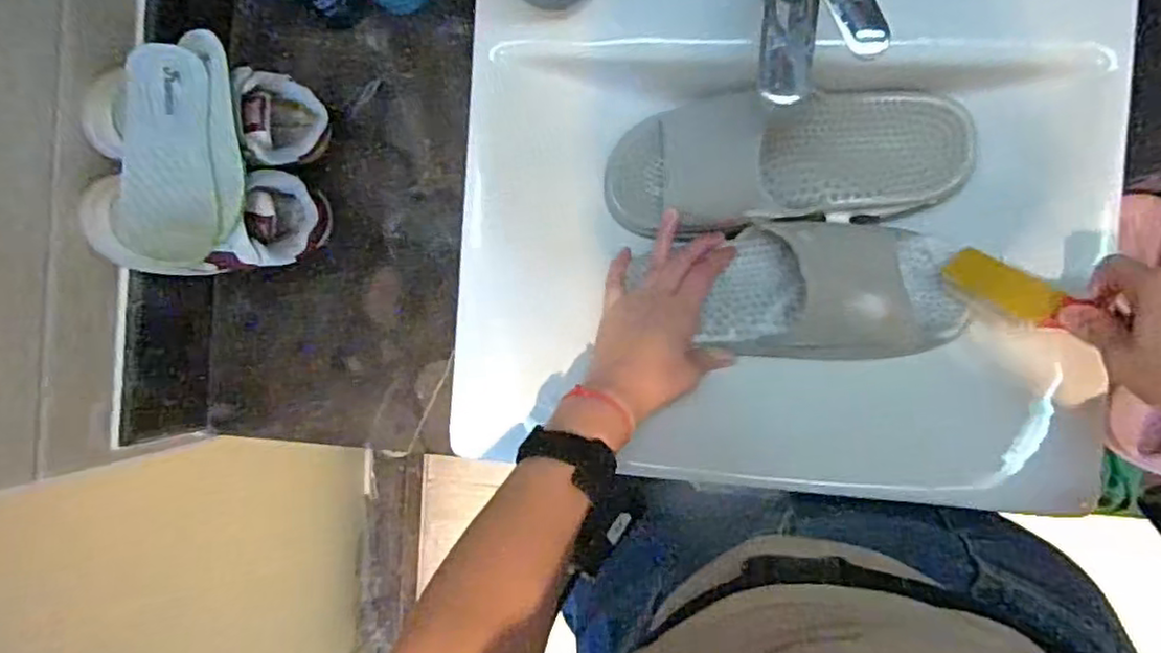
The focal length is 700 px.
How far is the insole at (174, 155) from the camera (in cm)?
56.3
